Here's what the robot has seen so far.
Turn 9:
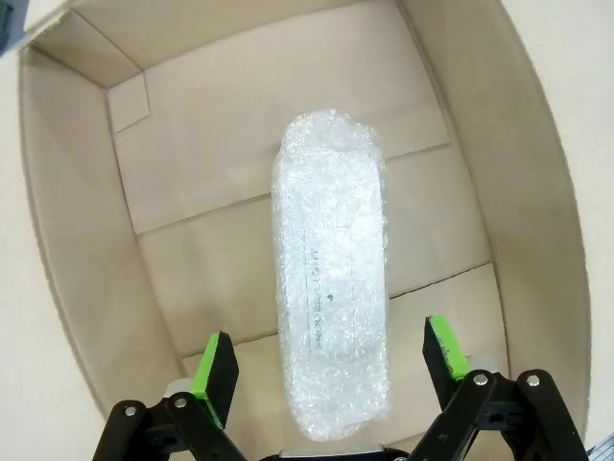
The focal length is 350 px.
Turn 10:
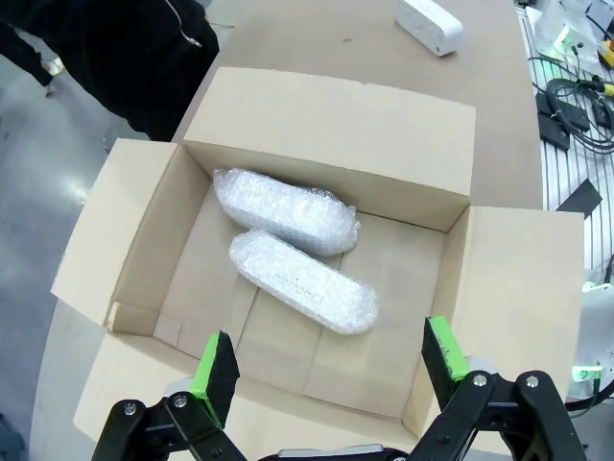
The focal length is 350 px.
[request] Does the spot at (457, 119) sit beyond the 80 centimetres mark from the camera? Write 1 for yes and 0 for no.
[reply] 0
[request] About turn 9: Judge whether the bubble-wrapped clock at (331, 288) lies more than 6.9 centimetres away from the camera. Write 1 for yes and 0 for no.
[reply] 1
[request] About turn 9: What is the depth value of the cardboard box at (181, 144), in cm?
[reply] Estimated at 23.1 centimetres.
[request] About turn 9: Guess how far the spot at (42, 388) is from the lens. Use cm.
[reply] About 13.4 centimetres from the camera.
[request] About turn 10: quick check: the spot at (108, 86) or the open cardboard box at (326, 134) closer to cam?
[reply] The open cardboard box at (326, 134) is nearer the lens.
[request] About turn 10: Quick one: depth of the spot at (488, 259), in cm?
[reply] 31.3 centimetres.
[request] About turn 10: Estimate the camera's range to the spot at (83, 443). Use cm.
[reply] Roughly 118.8 centimetres.
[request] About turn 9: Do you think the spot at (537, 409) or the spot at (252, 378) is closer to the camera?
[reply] Pretty sure it's the spot at (537, 409).
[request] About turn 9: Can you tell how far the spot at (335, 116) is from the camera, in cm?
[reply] Maybe 16.2 centimetres.
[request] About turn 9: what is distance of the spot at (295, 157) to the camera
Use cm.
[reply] Close to 15.7 centimetres.
